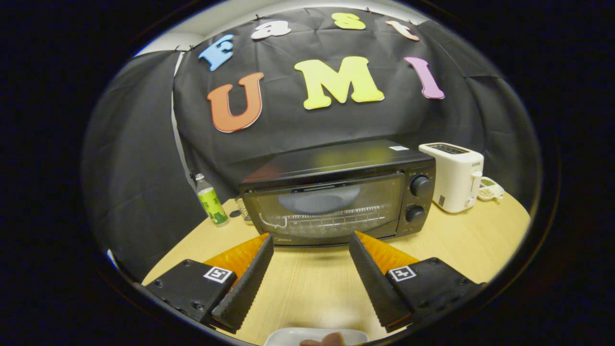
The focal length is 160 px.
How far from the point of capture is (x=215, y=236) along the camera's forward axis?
0.392 metres

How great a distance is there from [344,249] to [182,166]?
0.880 meters

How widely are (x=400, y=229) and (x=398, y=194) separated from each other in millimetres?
92

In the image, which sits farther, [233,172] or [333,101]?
[233,172]

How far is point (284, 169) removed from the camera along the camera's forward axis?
10.48 inches

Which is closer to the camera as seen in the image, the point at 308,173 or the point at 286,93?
the point at 308,173

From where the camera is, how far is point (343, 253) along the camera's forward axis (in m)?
0.274

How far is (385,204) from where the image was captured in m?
0.228

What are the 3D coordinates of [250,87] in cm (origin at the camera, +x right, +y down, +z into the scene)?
(-28.3, -48.4, 56.2)

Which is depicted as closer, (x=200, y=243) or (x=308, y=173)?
(x=308, y=173)

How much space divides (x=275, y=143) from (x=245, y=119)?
0.640 ft

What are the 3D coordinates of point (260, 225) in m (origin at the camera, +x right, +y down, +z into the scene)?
(-0.096, 0.098, 0.270)

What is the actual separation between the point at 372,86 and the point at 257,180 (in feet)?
2.061

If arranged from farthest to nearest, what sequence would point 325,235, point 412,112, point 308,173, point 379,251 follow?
point 412,112 > point 325,235 > point 308,173 > point 379,251

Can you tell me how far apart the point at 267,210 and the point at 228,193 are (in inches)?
23.41

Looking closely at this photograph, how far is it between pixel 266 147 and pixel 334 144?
0.914 feet

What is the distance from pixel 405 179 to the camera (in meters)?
0.203

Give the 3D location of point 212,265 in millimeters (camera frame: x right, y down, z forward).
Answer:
(-68, 68, 76)

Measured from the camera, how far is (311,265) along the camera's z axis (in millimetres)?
259

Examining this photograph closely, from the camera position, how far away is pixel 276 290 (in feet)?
0.661

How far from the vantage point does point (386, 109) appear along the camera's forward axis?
0.534 metres

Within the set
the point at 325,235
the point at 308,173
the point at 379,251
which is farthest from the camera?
the point at 325,235

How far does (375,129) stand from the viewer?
559 mm
